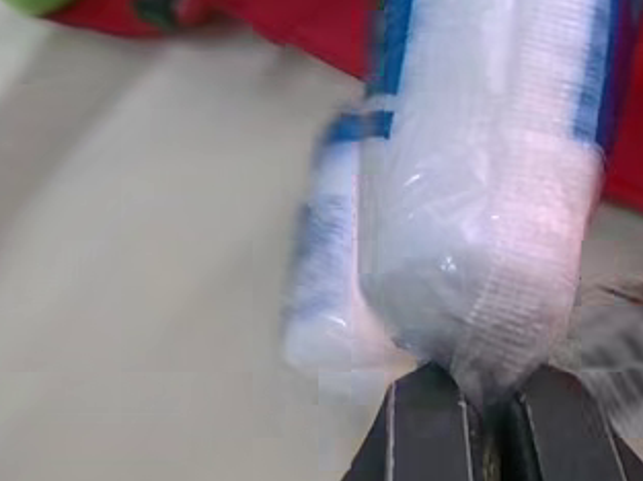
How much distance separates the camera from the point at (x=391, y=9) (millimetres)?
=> It's roughly 102 millimetres from the lens.
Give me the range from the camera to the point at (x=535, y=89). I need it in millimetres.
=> Looks like 87 millimetres.
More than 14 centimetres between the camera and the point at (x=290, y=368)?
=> Yes.
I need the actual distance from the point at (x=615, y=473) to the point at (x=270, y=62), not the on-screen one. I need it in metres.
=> I get 0.223 metres.
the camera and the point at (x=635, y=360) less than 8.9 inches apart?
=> Yes.
